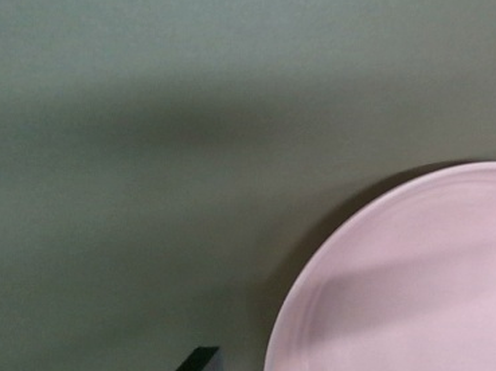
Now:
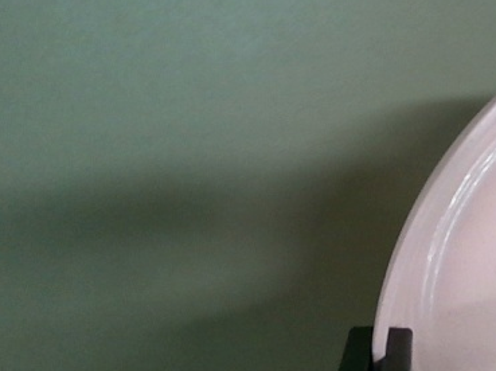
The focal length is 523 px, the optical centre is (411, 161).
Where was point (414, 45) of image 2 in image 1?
[470, 71]
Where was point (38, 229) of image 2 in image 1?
[123, 276]
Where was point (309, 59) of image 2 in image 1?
[367, 96]
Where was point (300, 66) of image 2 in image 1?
[358, 103]
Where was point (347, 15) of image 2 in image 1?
[403, 47]
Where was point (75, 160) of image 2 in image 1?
[151, 212]
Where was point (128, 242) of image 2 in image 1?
[205, 282]
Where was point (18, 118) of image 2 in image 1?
[96, 179]
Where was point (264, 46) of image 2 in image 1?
[322, 87]
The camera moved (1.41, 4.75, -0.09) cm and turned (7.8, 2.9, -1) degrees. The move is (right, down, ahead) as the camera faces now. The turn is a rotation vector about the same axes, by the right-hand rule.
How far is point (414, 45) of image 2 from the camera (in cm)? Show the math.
In image 1: (470, 71)
Lens distortion: small
Without the rotation = (470, 71) rotated by (-7.8, -2.9, 1) degrees = (444, 144)
Disparity in y = 144 - 45 = 99 px
Pixels from centre = 144 - 161 = -17 px
Depth = (focal length * move down - pixels from centre * move ahead) / disparity = (523 * 4.75 - (-17) * (-0.09)) / 99 = (2484.25 - 1.53) / 99 = 2482.72 / 99 = 25.1 cm
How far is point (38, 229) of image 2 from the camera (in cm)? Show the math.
In image 1: (123, 276)
Lens distortion: too large to triangulate
Depth by eye: about 20.1 cm
